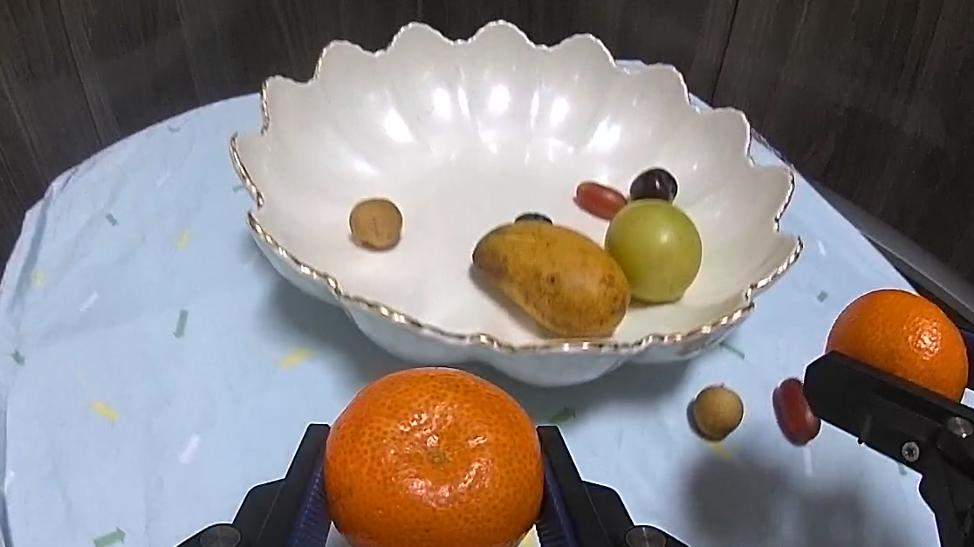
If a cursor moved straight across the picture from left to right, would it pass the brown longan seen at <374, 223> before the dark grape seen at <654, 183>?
yes
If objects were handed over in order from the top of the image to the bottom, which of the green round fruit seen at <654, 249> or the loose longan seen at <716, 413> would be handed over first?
the green round fruit
